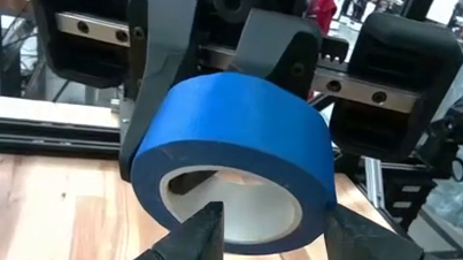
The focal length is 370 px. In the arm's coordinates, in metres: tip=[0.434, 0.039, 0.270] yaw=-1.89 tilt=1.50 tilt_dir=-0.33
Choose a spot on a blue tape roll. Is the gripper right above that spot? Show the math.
Blue tape roll: at (232, 124)
Where the gripper would land: (278, 227)
Offset right in the picture ≈ -0.018 m
Offset up in the picture ≈ -0.003 m
Picture right, in the arm's axes = (cos(yaw), sin(yaw)) = (cos(-1.89), sin(-1.89)) = (-0.314, -0.949)
Picture up, in the arm's axes = (-sin(yaw), cos(yaw)) = (0.949, -0.314)
Move = offset right × picture right + offset up × picture up = -0.018 × (-0.314, -0.949) + (-0.003) × (0.949, -0.314) = (0.003, 0.018) m
Target = tip + move = (0.434, 0.039) + (0.003, 0.018) = (0.437, 0.057) m
Distance to move = √(0.003² + 0.018²) = 0.018 m
Lined up (within 0.02 m)? 0.018 < 0.02, so yes
